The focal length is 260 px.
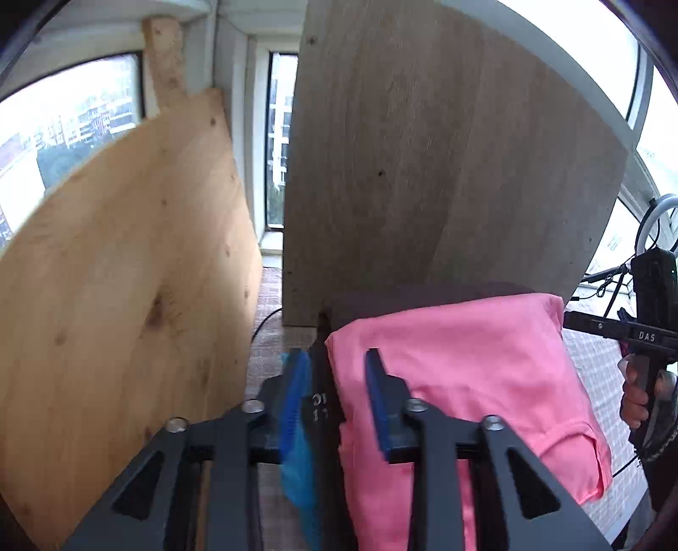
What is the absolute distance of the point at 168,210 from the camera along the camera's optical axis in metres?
0.13

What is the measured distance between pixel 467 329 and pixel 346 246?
6.91 inches

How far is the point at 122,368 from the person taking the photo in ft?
0.28

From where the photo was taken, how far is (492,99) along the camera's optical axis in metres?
0.17

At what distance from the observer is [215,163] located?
207 millimetres

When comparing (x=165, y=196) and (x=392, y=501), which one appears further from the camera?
(x=165, y=196)

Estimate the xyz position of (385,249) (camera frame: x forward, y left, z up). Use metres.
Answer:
(0.283, -0.057, 0.040)

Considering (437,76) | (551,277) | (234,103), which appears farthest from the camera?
(551,277)

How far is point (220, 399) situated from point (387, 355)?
0.15 metres

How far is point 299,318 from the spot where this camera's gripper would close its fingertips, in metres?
0.22

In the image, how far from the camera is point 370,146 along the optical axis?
8.12 inches

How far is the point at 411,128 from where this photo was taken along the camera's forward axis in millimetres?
193

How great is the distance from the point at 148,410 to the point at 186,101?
0.21 metres

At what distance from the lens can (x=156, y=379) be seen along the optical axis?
0.11 metres

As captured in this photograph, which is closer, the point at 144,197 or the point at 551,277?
the point at 144,197

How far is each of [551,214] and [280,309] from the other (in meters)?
0.39

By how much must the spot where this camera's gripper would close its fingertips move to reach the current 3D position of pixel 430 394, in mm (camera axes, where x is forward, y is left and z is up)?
(-26, -43, -14)

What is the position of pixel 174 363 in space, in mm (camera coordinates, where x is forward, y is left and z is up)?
(132, 97, -47)

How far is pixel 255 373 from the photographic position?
0.28 meters

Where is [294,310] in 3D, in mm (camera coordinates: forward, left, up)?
(340, 53, -32)

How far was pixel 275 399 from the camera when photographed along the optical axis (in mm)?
83

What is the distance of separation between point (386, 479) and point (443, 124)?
0.857 ft

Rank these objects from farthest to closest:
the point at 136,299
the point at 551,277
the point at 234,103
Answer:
the point at 551,277 > the point at 234,103 > the point at 136,299

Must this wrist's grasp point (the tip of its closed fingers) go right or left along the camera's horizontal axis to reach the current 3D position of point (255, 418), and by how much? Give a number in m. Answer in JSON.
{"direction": "left", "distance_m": 0.024}

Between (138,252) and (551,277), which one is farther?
(551,277)

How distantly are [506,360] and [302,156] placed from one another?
22.5cm

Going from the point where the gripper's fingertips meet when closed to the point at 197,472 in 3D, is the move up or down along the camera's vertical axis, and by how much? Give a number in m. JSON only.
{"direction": "down", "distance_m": 0.023}
